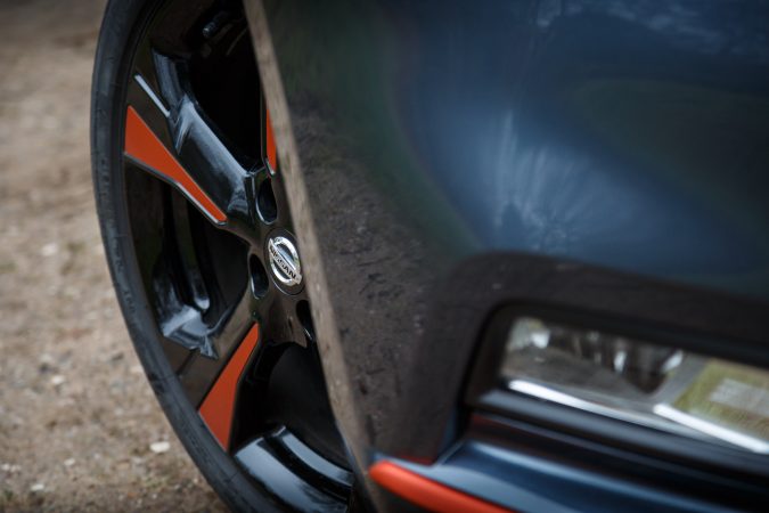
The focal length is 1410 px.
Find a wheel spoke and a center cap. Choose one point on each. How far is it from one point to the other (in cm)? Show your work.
Wheel spoke: at (187, 149), depth ≈ 121.8 cm
Center cap: at (284, 261), depth ≈ 110.8 cm
Offset across the image ≈ 13.3 cm
Depth offset = 121.8 - 110.8 = 11.0 cm
Total distance = √(offset across the image² + depth offset²) = √(13.3² + 11.0²) = 17.3 cm
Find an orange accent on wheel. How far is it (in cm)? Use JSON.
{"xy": [227, 391], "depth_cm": 124.8}
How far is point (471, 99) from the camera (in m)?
0.93
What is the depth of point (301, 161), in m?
1.01
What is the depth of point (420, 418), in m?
0.96
